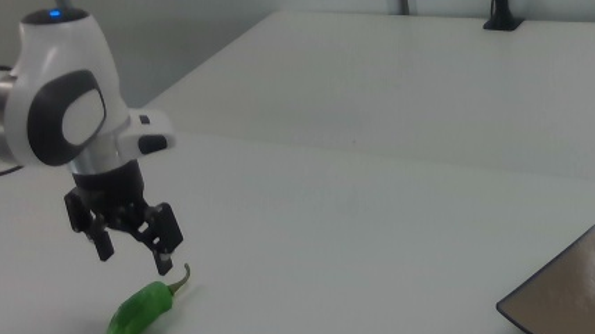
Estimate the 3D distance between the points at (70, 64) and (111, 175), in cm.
15.6
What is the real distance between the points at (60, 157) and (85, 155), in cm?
8.9
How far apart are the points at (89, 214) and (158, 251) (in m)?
0.120
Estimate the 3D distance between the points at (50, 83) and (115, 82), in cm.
10.8
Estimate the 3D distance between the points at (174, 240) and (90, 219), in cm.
13.3
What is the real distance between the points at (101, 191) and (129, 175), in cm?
3.7
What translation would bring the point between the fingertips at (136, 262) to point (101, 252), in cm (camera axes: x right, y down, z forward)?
-4.5, -1.3, 0.0
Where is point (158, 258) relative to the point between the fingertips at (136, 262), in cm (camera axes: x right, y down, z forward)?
4.0, -0.8, -3.9
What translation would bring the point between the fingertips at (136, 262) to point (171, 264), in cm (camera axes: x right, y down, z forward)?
5.2, 0.0, -2.4
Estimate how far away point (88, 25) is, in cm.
89.4
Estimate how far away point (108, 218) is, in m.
1.048
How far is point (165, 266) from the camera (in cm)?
106.7
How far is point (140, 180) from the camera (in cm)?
102.7
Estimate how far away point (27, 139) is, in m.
0.829
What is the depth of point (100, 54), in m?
0.912
